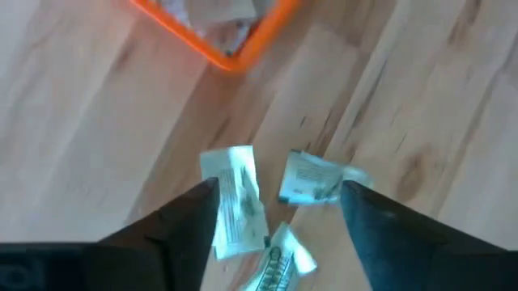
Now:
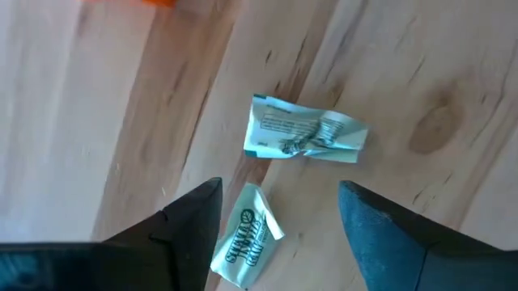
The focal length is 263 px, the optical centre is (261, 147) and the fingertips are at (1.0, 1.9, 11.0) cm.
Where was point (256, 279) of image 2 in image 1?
out of view
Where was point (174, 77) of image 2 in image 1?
[216, 128]
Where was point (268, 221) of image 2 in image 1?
[295, 257]
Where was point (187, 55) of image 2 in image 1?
[231, 110]
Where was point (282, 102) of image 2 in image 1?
[313, 157]
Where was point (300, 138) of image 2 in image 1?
[328, 187]
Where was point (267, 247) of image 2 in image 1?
[292, 282]
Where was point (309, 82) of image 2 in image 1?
[332, 144]
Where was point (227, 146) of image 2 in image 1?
[264, 192]
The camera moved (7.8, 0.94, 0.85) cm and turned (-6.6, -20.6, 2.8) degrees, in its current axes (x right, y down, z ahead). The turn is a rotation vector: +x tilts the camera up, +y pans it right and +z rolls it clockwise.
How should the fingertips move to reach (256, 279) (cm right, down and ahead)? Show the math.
Same point in image 1: out of view, so can't triangulate
Depth by eye ≈ 15.3 cm
Right of the camera = (x − centre x) × depth / focal length = (256 − 261) × 15.3 / 263 = -0.3 cm
Down from the camera = (y − centre y) × depth / focal length = (279 − 147) × 15.3 / 263 = 7.7 cm
Offset = (right, down, depth) − fingertips = (-0.3, 7.7, 15.3) − (1.0, 1.9, 11.0) = (-1.3, 5.8, 4.3) cm
If I closed now, would that point be between the fingertips? no
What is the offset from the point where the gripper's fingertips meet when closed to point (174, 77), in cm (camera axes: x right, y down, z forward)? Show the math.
Same point in image 1: (216, 128)
Lens distortion: small
Without the rotation = (216, 128) rotated by (6.6, 20.6, -2.8) degrees = (310, 97)
Shift in x = 310 − 174 = 136 px
Pixels from centre = 310 − 261 = 49 px
Depth = (focal length × move right − pixels from centre × move ahead) / shift = (263 × 7.8 − 49 × 0.85) / 136 = (2051.4 − 41.65) / 136 = 2009.75 / 136 = 14.8 cm
Right of the camera = (x − centre x) × depth / focal length = (174 − 261) × 14.8 / 263 = -4.9 cm
Down from the camera = (y − centre y) × depth / focal length = (77 − 147) × 14.8 / 263 = -3.9 cm
Offset = (right, down, depth) − fingertips = (-4.9, -3.9, 14.8) − (1.0, 1.9, 11.0) = (-5.9, -5.8, 3.8) cm
If I closed now, would that point be between the fingertips? no
